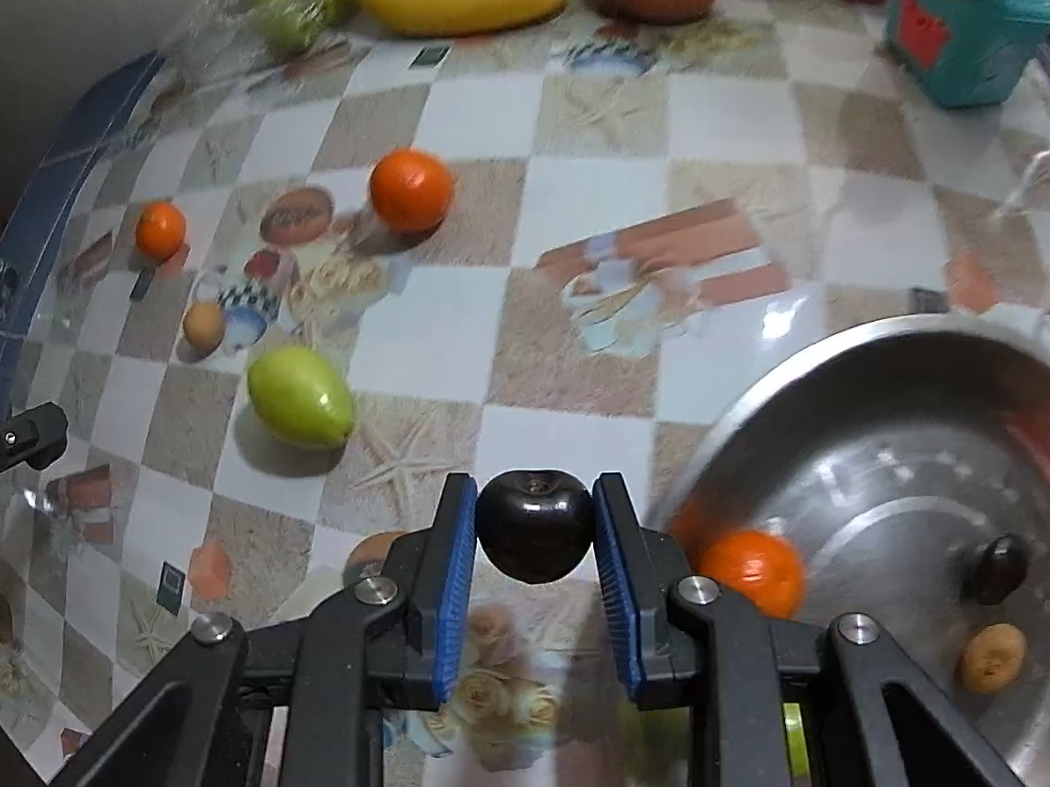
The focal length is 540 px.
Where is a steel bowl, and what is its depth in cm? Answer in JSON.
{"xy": [905, 443], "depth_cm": 16.7}
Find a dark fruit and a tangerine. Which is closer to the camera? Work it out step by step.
Dark fruit: at (532, 514), depth ≈ 10.9 cm
Tangerine: at (410, 185), depth ≈ 22.2 cm
Depths: 10.9 < 22.2
Answer: dark fruit
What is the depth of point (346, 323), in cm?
24.2
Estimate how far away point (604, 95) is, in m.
0.26
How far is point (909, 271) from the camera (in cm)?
18.7
